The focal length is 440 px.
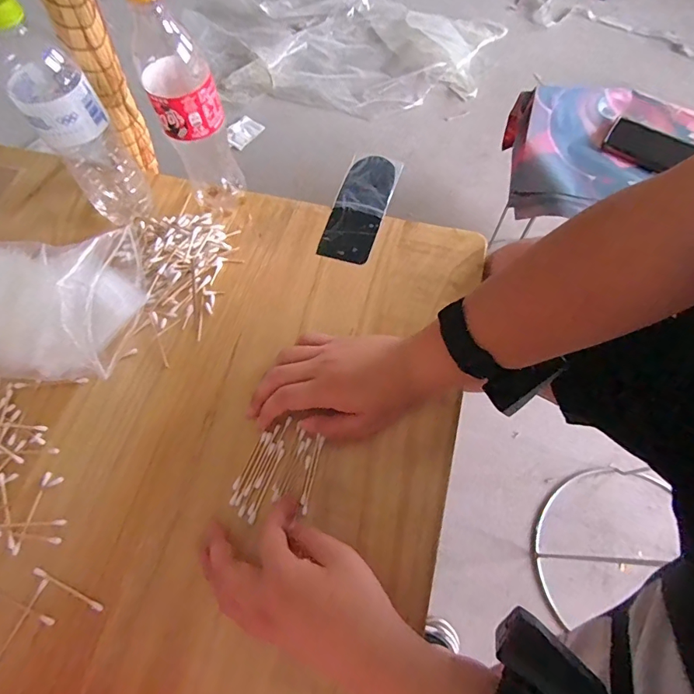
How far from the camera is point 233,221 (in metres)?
0.53

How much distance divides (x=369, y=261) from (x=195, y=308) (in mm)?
201

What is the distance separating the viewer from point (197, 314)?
1.577ft

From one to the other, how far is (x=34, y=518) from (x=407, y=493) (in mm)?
335

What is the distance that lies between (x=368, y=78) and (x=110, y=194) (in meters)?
1.07

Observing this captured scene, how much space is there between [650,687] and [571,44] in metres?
1.69

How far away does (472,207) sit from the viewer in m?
1.20

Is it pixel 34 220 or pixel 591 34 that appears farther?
pixel 591 34

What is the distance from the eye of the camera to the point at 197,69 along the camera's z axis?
1.297 ft

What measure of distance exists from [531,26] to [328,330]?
1519 millimetres

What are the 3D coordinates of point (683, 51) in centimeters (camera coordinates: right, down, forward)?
(104.2, -91.4, 136.2)

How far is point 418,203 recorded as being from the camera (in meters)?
1.20

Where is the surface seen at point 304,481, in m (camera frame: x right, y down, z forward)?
(-0.039, 0.124, 0.405)

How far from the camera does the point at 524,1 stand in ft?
4.77

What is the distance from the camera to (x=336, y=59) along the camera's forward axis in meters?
1.37

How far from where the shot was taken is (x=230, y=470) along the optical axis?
413 millimetres

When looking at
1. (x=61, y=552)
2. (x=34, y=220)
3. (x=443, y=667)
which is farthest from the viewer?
(x=34, y=220)

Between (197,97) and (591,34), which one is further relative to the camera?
(591,34)

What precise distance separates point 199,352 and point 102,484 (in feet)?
0.49

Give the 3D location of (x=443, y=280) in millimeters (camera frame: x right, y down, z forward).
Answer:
(108, -74, 491)

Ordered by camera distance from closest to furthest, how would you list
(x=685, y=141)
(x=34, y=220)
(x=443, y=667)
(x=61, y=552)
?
1. (x=443, y=667)
2. (x=61, y=552)
3. (x=34, y=220)
4. (x=685, y=141)

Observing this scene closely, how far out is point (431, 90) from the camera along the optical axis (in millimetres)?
1317

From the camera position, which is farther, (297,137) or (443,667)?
(297,137)
